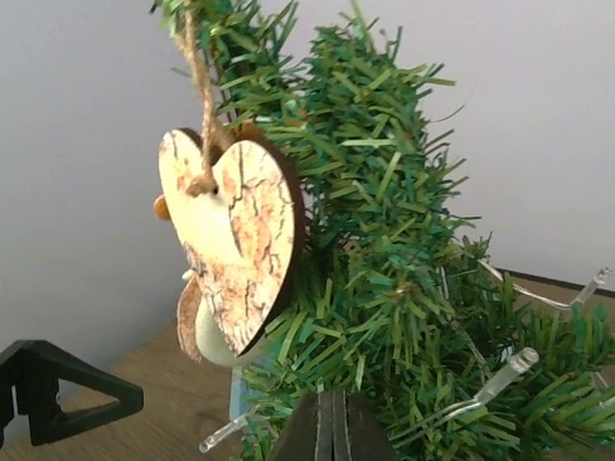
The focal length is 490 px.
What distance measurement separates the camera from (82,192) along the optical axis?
0.746 metres

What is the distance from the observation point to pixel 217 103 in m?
0.152

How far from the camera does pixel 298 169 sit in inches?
5.56

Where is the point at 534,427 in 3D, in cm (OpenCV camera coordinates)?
(8.2, 7.1, 17.1)

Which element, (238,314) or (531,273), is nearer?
(238,314)

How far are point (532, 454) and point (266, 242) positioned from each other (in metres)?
0.122

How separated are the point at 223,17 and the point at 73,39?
671 mm

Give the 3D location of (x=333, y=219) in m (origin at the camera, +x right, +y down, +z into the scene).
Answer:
(0.008, -0.003, 0.157)

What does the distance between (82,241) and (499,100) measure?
63.4cm

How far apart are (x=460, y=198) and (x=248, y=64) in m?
0.651

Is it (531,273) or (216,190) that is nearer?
(216,190)

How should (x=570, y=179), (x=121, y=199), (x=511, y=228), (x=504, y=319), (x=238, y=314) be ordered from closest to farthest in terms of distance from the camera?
(x=238, y=314) < (x=504, y=319) < (x=570, y=179) < (x=511, y=228) < (x=121, y=199)

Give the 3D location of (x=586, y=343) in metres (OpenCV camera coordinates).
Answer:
(0.105, 0.042, 0.179)

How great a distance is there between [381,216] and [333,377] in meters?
0.054

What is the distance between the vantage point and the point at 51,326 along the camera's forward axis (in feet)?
2.415

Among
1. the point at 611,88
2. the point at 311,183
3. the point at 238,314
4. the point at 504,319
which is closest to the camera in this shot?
the point at 311,183

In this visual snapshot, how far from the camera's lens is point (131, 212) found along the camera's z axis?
2.670 ft

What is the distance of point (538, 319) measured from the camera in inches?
8.28

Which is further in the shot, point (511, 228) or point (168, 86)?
point (168, 86)

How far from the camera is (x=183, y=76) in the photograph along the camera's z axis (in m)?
0.852

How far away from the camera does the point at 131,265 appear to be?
827 mm

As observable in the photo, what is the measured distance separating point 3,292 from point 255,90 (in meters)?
0.679

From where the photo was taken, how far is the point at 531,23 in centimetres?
57.2
